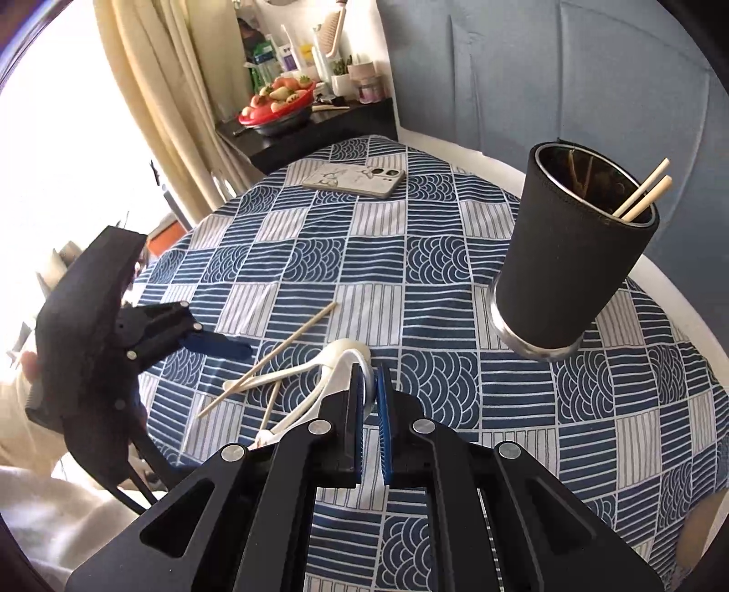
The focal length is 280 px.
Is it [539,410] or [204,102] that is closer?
[539,410]

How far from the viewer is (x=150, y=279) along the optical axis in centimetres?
39.8

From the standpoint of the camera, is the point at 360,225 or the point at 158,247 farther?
the point at 158,247

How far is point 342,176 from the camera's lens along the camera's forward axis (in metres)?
0.428

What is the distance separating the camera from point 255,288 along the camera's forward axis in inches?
13.08

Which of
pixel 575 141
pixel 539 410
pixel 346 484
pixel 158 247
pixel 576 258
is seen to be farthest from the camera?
pixel 158 247

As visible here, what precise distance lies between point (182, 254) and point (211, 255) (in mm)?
78

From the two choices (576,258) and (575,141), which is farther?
(575,141)

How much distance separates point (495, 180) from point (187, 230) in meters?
1.187

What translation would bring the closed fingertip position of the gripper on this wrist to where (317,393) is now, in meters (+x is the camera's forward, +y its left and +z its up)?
(0.106, 0.041, -0.043)

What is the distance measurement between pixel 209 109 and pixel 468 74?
0.852 metres

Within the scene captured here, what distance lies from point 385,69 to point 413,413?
0.661 m

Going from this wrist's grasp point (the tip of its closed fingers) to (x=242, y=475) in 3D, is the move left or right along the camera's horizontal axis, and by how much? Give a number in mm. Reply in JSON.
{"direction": "left", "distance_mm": 32}

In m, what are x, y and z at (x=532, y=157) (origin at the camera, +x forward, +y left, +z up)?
(0.142, -0.112, 0.096)

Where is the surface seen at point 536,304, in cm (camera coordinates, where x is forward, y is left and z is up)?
(18.8, -13.4, -0.1)

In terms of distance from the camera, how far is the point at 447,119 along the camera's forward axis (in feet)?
1.423

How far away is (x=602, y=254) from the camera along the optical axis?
4.70 inches

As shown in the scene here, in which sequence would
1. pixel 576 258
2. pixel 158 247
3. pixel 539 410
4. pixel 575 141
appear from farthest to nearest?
pixel 158 247, pixel 575 141, pixel 539 410, pixel 576 258

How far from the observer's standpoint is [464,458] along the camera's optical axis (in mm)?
63

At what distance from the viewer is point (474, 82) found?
323mm

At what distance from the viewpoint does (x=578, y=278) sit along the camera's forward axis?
14.3 centimetres

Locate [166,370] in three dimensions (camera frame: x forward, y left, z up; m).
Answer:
(0.284, 0.248, -0.086)

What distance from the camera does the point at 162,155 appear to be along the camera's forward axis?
2.397ft

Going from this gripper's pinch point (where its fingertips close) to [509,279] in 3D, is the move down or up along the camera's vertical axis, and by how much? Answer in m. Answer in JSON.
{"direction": "up", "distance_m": 0.056}

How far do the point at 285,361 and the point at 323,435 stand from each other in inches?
8.14

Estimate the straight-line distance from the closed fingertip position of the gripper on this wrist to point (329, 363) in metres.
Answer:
0.110

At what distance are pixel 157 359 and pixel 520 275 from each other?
27.1 cm
